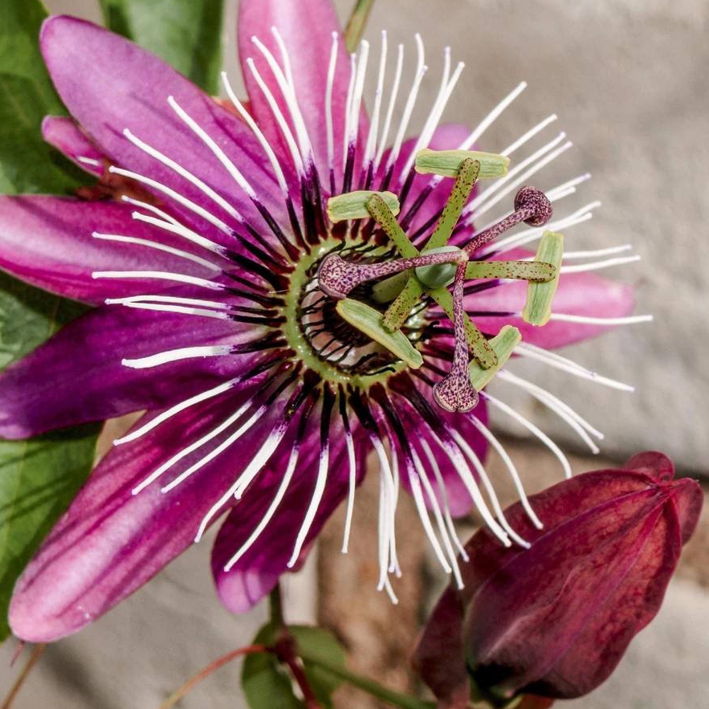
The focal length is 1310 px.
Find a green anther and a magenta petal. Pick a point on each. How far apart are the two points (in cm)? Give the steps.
Green anther: at (544, 287), depth: about 14.9 cm
Magenta petal: at (67, 244), depth: about 15.2 cm
Difference across the image: about 5.5 cm
Depth difference = 15.2 - 14.9 = 0.3 cm
Total distance = sqrt(difference across the image^2 + depth difference^2) = sqrt(5.5^2 + 0.3^2) = 5.5 cm
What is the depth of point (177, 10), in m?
0.18
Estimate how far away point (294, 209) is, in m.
0.16
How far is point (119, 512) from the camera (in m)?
0.15
